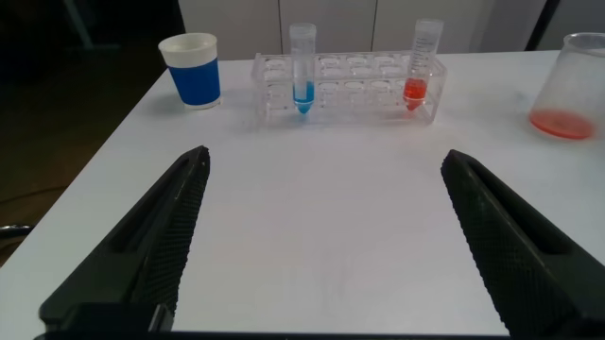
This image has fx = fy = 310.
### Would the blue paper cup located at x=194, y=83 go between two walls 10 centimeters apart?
yes

